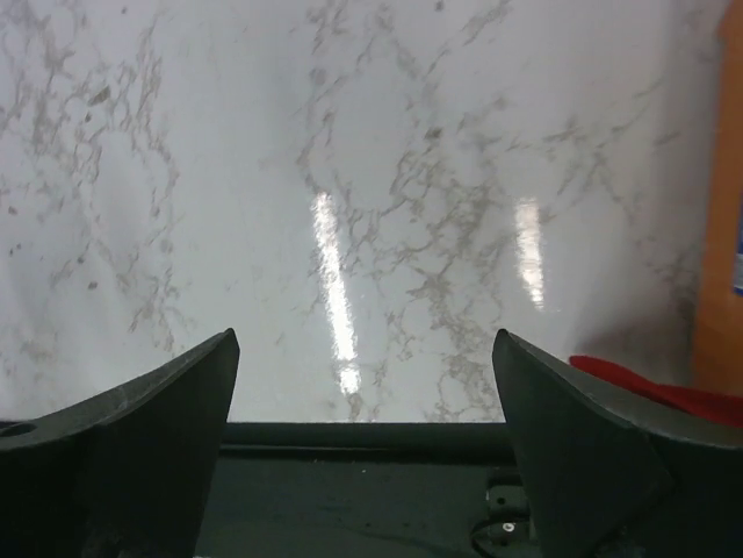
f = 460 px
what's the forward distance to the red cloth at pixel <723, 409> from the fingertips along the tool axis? 0.007 m.
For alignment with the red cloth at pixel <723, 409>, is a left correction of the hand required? Nope.
